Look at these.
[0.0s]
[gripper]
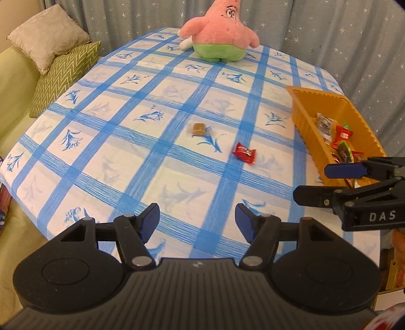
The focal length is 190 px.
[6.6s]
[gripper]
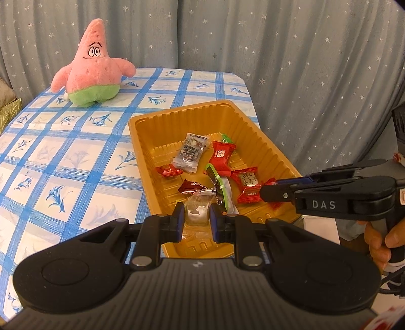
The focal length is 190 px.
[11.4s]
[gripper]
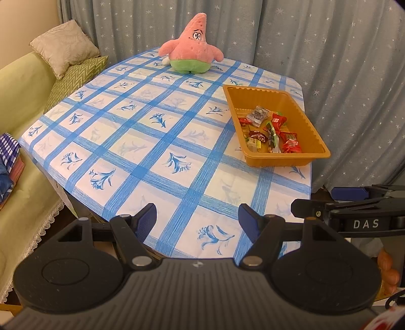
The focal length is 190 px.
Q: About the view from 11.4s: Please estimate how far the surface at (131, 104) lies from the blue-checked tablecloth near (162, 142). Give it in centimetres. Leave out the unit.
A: 19.9
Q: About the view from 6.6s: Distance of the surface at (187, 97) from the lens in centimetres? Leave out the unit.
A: 51.9
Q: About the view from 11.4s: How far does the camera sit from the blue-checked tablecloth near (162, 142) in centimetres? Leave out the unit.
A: 42.7
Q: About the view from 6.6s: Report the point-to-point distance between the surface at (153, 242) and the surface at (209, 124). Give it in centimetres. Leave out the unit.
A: 33.8
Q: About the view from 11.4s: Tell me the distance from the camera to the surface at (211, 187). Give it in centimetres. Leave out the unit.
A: 35.4
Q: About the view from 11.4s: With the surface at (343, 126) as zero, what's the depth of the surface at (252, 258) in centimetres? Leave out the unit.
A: -77.9
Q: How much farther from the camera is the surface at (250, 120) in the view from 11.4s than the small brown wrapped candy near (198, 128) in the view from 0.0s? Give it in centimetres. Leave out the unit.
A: 14.2
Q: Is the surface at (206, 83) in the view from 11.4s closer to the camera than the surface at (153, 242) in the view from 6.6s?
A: nope
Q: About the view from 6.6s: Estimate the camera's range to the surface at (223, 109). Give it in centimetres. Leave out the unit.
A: 38.3
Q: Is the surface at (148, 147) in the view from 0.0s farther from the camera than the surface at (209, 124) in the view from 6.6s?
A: nope
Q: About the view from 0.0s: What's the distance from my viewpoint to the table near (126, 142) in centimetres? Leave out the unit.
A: 31.1
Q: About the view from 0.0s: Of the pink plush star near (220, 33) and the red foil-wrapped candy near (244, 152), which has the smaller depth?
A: red foil-wrapped candy
